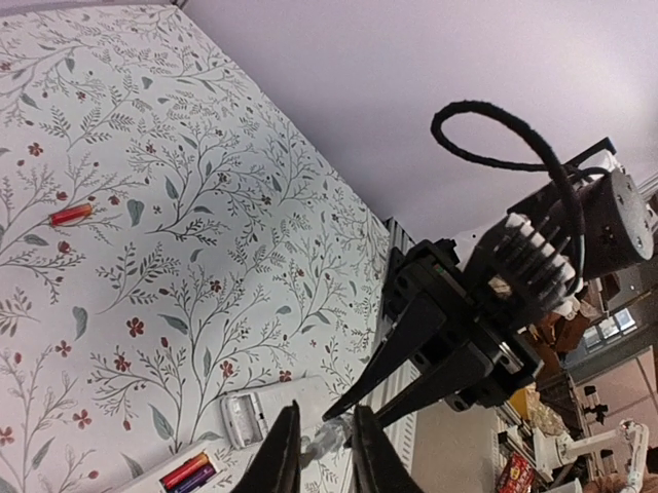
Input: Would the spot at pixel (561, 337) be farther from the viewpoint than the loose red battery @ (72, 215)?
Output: Yes
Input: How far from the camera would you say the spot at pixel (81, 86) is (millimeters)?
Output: 324 millimeters
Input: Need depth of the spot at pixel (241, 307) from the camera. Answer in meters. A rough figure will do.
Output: 0.36 meters
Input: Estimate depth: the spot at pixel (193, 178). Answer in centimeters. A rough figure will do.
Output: 41 centimeters
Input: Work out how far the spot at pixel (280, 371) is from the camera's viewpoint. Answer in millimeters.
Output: 356 millimeters
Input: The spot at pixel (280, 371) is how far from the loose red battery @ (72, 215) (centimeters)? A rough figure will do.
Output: 26 centimeters
